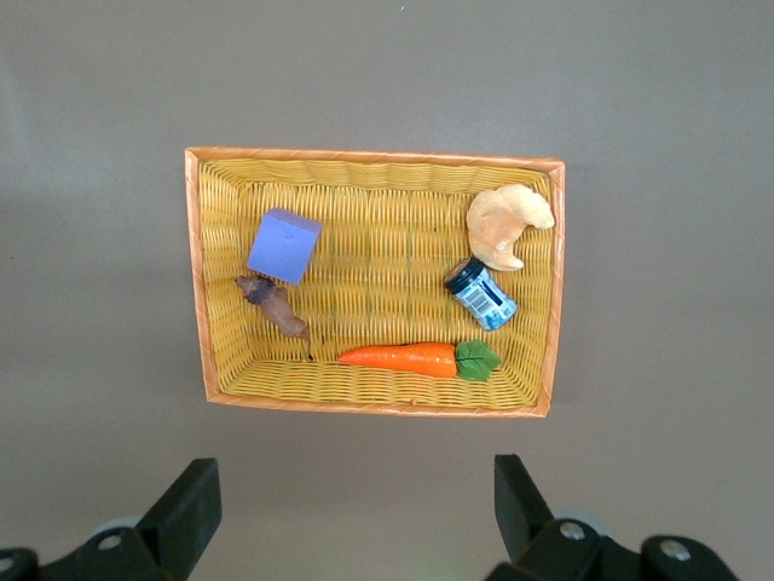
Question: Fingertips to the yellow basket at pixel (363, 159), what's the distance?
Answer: approx. 36.9cm

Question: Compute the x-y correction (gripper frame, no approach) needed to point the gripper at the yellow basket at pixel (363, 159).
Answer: left 1.3cm / up 15.8cm

